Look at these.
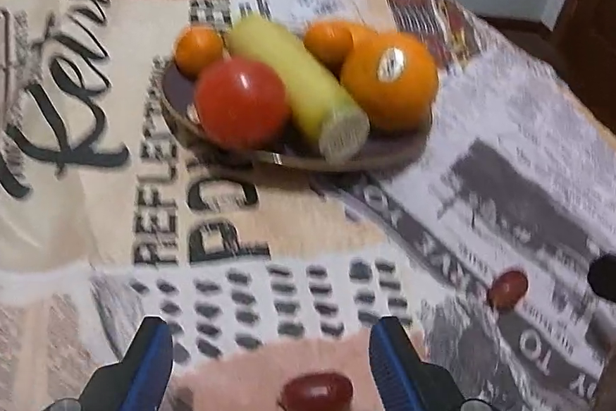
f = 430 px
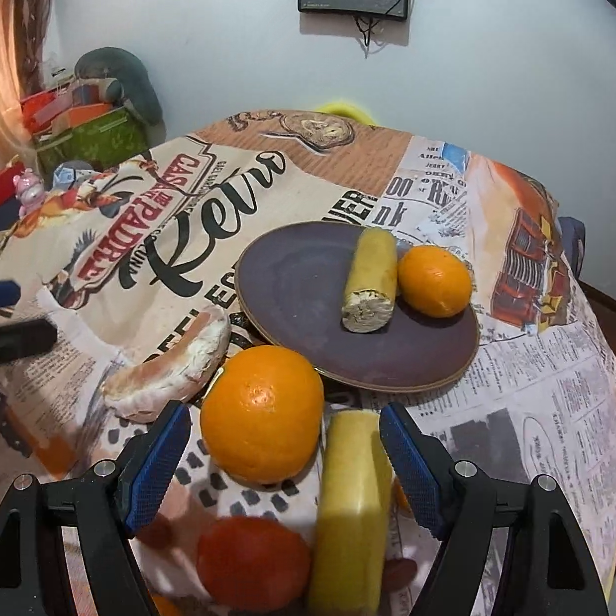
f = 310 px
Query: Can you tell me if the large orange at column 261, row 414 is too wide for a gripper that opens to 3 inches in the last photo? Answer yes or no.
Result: no
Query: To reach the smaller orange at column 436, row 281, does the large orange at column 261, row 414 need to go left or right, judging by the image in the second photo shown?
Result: right
